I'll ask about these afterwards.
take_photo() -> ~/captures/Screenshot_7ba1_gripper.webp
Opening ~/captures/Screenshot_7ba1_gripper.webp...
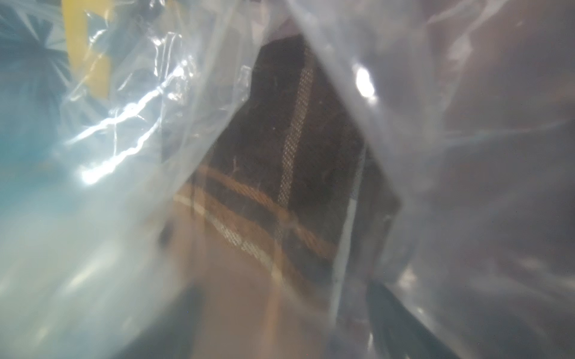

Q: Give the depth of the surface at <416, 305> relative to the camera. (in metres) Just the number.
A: 0.107
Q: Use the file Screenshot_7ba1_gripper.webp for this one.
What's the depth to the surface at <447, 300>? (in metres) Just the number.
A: 0.098
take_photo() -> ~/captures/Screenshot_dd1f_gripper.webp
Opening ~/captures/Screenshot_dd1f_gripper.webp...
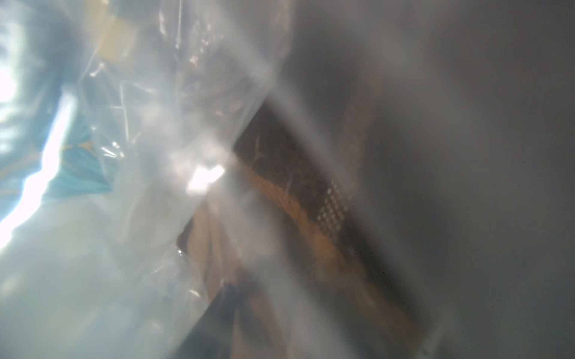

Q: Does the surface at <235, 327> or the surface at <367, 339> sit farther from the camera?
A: surface at <235, 327>
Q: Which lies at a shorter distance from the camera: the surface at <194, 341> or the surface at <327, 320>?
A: surface at <327, 320>
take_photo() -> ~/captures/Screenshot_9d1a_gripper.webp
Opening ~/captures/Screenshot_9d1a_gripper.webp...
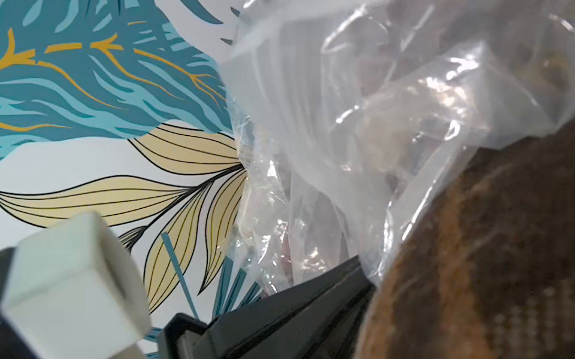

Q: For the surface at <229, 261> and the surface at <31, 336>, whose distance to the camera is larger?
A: surface at <229, 261>
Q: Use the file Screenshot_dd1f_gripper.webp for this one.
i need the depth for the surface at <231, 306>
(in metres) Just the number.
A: 0.080
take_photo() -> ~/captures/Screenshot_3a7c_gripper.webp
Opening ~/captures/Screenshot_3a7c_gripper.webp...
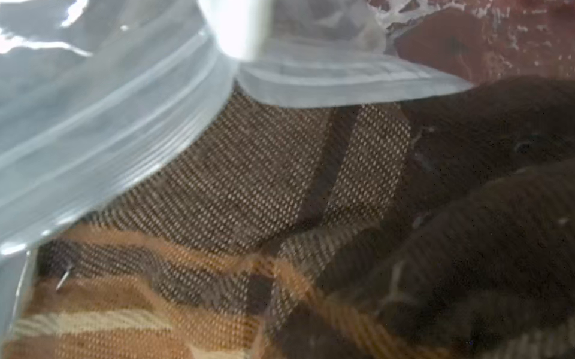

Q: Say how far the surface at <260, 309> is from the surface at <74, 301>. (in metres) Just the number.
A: 0.075
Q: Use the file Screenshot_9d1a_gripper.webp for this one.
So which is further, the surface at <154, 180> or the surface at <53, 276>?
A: surface at <154, 180>
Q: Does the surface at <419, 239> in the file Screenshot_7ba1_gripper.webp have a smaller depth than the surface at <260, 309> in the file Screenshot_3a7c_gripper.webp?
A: Yep.
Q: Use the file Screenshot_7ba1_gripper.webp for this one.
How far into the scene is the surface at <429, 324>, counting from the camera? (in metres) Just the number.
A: 0.102
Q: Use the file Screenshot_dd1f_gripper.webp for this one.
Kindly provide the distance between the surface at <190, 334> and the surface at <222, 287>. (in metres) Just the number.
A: 0.080
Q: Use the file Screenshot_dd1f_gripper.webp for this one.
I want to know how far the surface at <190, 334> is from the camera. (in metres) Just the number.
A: 0.125
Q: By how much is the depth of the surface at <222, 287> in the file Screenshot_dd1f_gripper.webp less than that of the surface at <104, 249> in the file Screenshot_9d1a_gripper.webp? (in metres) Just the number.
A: 0.048
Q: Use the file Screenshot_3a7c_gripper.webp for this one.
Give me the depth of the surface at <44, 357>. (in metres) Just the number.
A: 0.176
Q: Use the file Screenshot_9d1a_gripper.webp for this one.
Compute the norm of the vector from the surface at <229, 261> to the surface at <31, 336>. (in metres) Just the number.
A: 0.627
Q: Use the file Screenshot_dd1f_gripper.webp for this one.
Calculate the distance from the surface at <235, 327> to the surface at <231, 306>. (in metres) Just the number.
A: 0.014
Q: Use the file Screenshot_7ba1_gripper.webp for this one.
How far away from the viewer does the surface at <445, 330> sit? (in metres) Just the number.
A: 0.097
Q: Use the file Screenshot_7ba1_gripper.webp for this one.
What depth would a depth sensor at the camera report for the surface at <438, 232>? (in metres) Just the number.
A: 0.103
